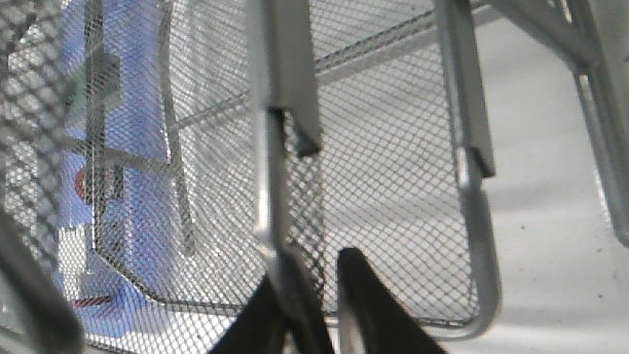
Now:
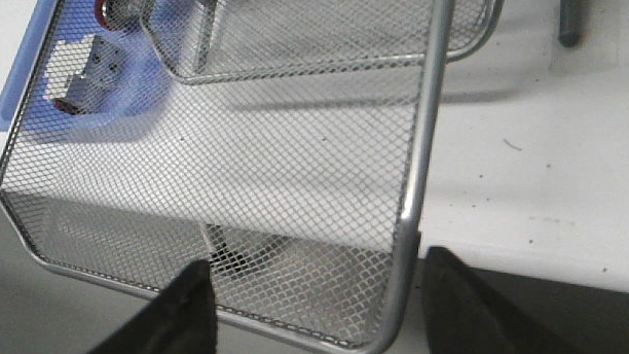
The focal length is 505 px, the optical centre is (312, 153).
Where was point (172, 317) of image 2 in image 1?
on the gripper
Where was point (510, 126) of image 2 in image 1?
out of view
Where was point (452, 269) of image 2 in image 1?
on the gripper
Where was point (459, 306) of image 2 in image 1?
on the gripper
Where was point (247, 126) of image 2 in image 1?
hidden
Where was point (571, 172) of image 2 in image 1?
out of view
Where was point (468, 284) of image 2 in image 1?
on the gripper
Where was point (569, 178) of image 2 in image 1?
out of view
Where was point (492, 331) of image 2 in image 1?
on the gripper
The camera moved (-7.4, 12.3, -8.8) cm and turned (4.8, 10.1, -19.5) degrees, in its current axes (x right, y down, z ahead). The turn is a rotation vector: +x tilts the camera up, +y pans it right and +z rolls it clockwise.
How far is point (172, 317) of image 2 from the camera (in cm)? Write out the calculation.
Same point in image 1: it moves with the camera, so can't triangulate
Depth ≈ 8.5 cm
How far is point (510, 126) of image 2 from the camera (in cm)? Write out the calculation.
Same point in image 1: out of view, so can't triangulate
Depth ≈ 26.3 cm
